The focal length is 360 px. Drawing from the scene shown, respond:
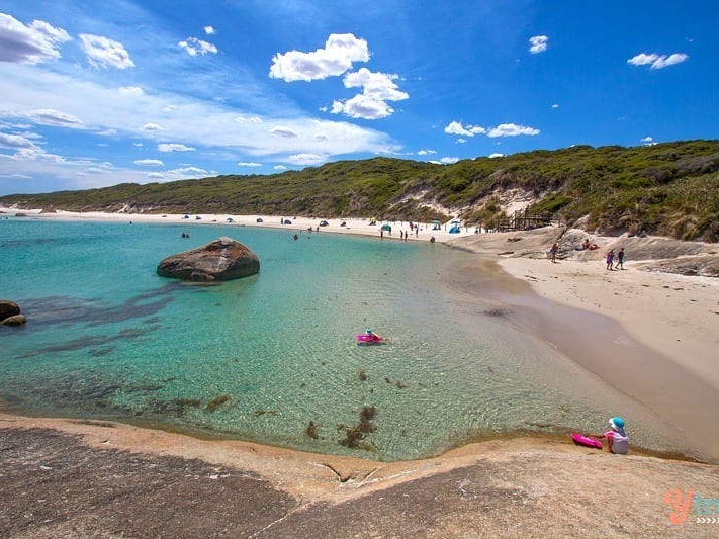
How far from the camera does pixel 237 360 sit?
37.6 feet

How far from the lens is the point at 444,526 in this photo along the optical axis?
3769 mm

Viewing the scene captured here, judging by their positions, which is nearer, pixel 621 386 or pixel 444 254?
pixel 621 386

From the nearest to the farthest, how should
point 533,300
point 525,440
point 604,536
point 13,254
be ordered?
point 604,536, point 525,440, point 533,300, point 13,254

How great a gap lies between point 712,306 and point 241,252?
24.6 m

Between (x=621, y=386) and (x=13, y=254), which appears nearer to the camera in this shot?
(x=621, y=386)

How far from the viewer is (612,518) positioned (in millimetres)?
3704

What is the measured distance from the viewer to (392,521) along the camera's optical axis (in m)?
3.98

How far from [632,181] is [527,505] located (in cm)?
5022

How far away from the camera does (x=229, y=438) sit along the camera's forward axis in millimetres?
7741

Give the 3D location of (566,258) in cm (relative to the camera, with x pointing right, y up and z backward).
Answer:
(1792, 96, -3055)

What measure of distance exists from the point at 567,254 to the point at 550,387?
25.6 m

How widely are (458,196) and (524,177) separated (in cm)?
1308

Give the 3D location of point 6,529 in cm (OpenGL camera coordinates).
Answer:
(-370, -274, -404)

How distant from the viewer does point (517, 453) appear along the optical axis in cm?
629

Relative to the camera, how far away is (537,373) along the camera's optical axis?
33.4 ft

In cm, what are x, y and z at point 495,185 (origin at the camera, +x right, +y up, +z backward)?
(2467, 1519, -6483)

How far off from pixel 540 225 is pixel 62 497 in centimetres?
4924

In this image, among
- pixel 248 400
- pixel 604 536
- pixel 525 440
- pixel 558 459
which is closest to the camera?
pixel 604 536

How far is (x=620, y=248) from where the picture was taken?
88.3 feet

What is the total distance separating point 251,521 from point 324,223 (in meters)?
69.3

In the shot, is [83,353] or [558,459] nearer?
[558,459]

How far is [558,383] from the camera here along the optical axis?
31.4 feet
